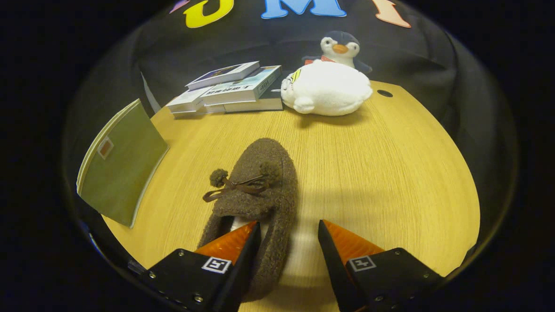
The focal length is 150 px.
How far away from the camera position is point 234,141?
30.2 cm

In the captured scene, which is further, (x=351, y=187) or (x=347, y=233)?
(x=351, y=187)

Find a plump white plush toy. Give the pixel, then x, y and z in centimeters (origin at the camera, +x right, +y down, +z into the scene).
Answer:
(326, 87), at (8.7, -14.7, 25.0)

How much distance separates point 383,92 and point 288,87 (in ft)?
1.092

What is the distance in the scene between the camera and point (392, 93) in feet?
1.231

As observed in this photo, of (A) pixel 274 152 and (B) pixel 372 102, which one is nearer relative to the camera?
(A) pixel 274 152

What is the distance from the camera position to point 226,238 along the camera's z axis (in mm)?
103

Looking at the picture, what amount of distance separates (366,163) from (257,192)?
17.3cm

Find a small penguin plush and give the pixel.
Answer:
(340, 47)

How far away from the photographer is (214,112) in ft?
1.329

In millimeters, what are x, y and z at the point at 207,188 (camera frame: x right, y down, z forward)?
(-117, 60, 233)

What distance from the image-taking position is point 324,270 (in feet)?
0.402

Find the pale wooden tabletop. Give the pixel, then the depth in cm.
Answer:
(385, 176), 19.0 cm

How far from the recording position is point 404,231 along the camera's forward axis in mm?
127

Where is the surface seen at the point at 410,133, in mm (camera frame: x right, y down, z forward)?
(288, -62, 242)

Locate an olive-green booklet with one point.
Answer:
[121, 162]

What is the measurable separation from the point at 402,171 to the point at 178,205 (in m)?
0.385

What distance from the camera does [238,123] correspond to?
343 millimetres

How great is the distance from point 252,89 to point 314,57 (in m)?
0.220

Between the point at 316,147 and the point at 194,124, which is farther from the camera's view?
the point at 194,124

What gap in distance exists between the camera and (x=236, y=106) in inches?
14.12
